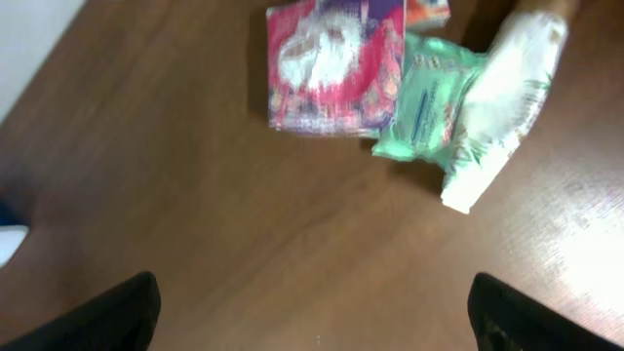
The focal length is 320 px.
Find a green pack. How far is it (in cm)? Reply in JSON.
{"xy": [443, 66], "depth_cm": 29.9}
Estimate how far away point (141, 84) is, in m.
0.41
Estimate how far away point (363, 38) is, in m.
0.26
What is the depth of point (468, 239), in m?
0.34
